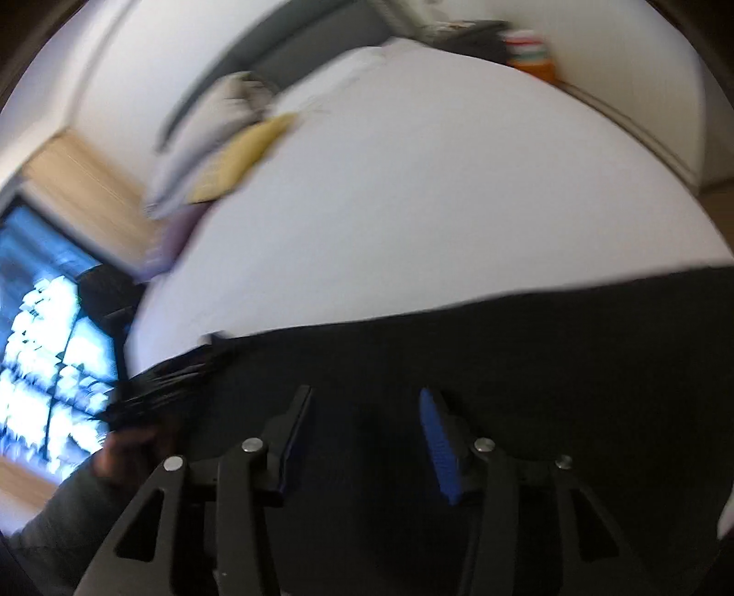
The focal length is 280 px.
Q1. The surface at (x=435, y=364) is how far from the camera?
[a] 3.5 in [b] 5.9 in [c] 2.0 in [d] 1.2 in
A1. b

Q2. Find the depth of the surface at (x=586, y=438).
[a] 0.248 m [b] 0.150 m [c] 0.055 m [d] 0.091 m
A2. d

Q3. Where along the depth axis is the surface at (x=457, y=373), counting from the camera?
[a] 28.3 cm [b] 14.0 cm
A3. b

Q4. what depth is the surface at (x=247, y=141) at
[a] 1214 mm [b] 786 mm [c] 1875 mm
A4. b

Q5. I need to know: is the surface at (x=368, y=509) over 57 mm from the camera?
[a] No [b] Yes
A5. b

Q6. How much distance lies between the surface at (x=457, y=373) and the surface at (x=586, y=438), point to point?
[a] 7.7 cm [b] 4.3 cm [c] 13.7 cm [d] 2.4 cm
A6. a

